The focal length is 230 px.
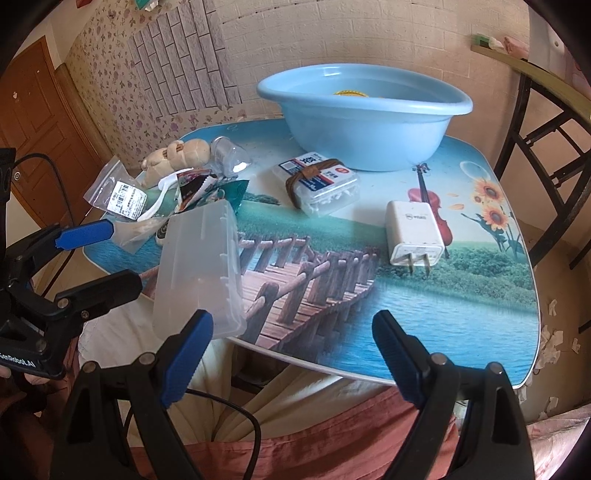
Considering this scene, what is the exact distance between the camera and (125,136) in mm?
1243

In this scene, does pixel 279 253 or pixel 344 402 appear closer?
pixel 344 402

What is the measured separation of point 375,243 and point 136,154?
1976 mm

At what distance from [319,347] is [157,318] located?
10.7 centimetres

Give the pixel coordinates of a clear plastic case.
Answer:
(199, 273)

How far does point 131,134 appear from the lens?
120.1 cm

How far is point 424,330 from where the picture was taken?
125mm

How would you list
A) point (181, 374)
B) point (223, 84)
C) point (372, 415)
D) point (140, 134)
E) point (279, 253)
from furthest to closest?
point (140, 134) → point (223, 84) → point (279, 253) → point (372, 415) → point (181, 374)

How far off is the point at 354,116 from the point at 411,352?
0.169m

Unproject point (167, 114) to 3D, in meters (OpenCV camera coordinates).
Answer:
(-0.723, -0.773, 0.981)

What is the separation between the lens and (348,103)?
0.443 feet

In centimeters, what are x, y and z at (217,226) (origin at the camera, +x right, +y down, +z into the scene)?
(-5.9, -1.7, 16.7)

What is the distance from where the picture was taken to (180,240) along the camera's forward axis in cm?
16.5

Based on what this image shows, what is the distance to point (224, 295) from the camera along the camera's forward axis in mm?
129

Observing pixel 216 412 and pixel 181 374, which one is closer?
pixel 181 374

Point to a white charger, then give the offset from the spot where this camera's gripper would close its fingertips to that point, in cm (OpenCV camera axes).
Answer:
(414, 237), offset (8.1, -4.5, 1.0)

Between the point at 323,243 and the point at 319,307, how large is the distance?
0.054 metres

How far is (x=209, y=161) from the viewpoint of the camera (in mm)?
295

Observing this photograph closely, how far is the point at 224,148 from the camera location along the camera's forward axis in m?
0.249
